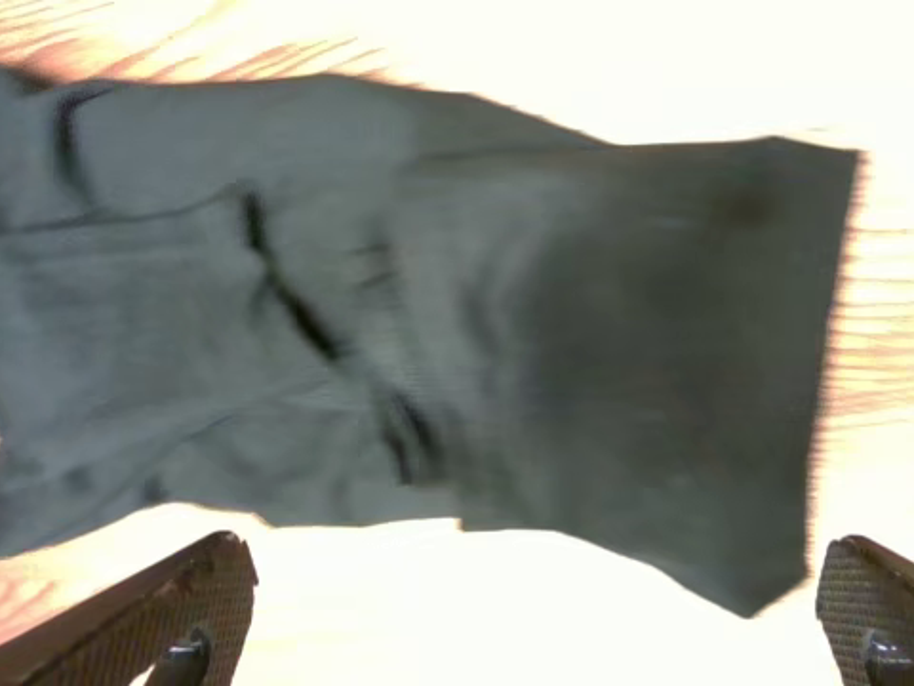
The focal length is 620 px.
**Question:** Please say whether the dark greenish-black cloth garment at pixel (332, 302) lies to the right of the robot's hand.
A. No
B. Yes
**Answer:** A. No

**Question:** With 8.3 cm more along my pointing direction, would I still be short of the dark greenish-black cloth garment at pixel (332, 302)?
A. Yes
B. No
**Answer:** A. Yes

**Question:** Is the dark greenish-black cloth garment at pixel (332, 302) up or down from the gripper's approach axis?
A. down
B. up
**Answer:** A. down

